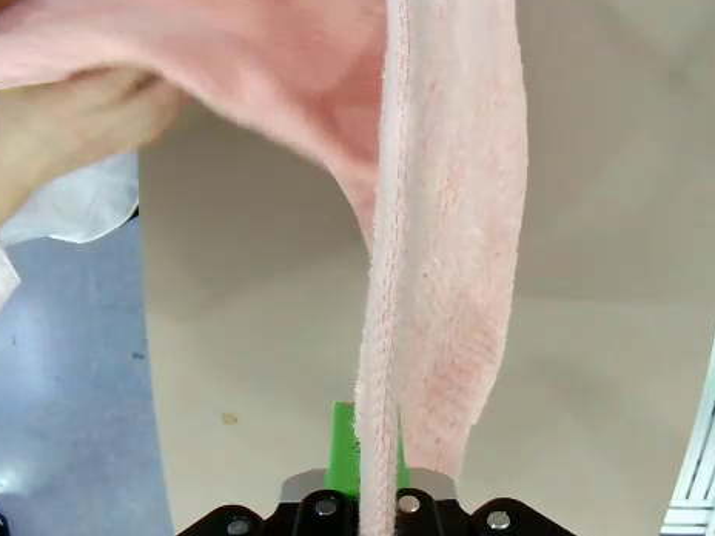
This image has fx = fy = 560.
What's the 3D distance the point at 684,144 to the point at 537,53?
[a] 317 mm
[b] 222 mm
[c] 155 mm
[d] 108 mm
[c] 155 mm

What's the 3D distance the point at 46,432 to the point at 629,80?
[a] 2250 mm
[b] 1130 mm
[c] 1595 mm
[a] 2250 mm

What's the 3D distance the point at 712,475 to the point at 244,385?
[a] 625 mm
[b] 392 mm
[a] 625 mm

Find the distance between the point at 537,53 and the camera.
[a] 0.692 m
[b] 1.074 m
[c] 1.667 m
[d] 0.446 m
[d] 0.446 m

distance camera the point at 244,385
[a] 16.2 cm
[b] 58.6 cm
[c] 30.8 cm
[b] 58.6 cm

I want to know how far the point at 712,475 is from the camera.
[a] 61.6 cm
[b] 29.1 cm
[a] 61.6 cm

